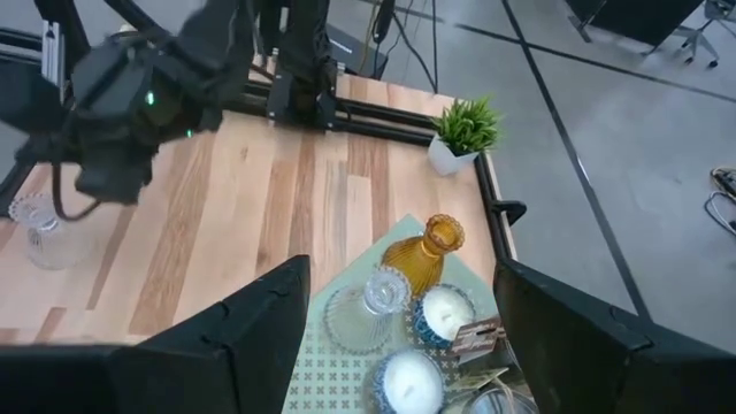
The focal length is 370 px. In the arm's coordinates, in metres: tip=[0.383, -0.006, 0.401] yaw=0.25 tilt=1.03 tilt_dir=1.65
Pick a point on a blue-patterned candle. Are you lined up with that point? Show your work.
Blue-patterned candle: pixel (443, 311)
Where the gripper would land if lowered vertically: below the picture
Gap right in the picture ≈ 0.130 m
Gap up in the picture ≈ 0.089 m
Picture right, in the arm's axes = (cos(yaw), sin(yaw)) = (cos(0.25), sin(0.25)) = (0.969, 0.247)
Picture up, in the arm's axes = (-sin(yaw), cos(yaw)) = (-0.247, 0.969)
Move = gap right · picture right + gap up · picture up = 0.130 · (0.969, 0.247) + 0.089 · (-0.247, 0.969) = (0.104, 0.118) m
New position = tip + move = (0.383, -0.006) + (0.104, 0.118) = (0.487, 0.112) m
Length of the move = √(0.104² + 0.118²) = 0.157 m
Lined up (within 0.02 m)? 0.157 ≥ 0.02, so no
